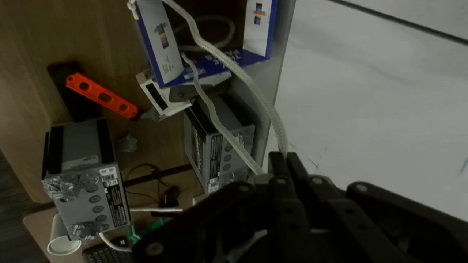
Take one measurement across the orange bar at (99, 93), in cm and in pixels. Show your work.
True size ~ 19.0 cm
Endpoints: (67, 77), (137, 113)
Size in the image = sqrt((137 - 67)**2 + (113 - 77)**2) = 79 px
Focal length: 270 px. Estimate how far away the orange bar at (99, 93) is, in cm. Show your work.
Depth = focal length * true size / size in the image = 270 * 19.0 / 79 = 64.9 cm
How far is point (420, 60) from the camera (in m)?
0.34
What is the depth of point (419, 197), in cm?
38.1
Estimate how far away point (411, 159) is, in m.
0.38
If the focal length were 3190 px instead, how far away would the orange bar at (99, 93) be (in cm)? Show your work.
Depth = focal length * true size / size in the image = 3190 * 19.0 / 79 = 767.2 cm
